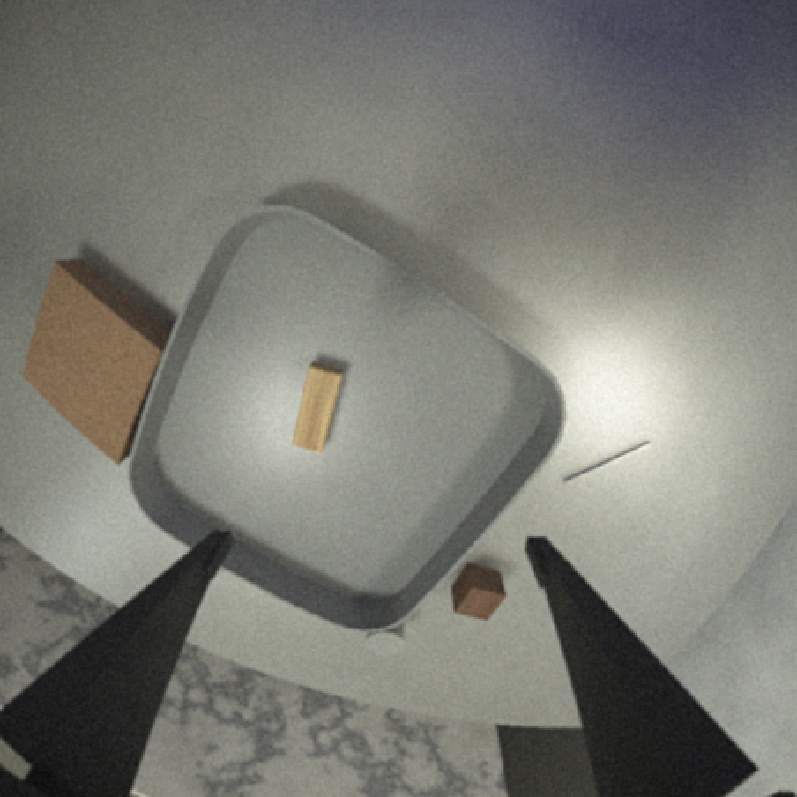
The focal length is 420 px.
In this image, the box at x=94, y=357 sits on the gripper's left.
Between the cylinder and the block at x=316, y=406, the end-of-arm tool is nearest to the block.
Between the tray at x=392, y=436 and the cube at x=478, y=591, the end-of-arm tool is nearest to the tray.
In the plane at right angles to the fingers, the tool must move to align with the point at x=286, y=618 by 92 millimetres to the left and 187 millimetres down.
